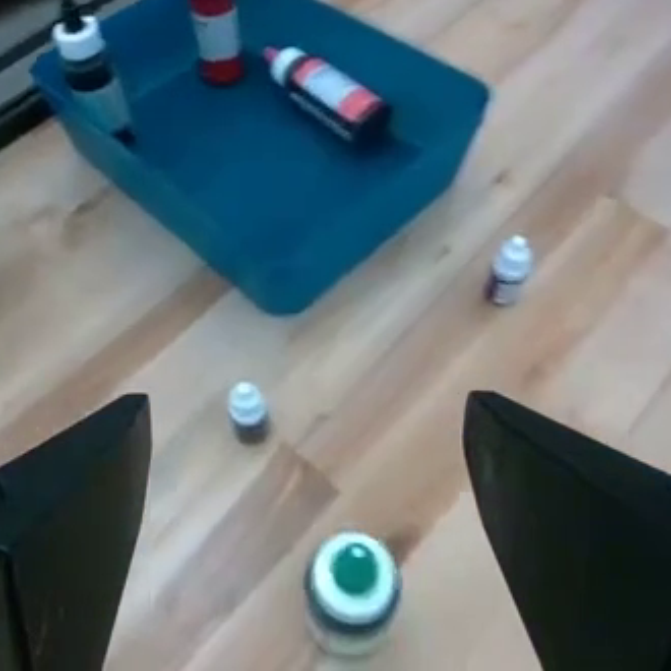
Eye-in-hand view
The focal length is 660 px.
gripper translation to the small bottle located at column 332, row 98 (cm; use signs: + is left and up and forward)	(-4.3, 4.0, 37.8)
TCP to the red bottle located at column 214, row 11 along tool axis (cm)	41.4
the red bottle located at column 214, row 11 left/right of gripper	left
Cam-frame end effector up/down to face the red bottle located at column 214, row 11	up
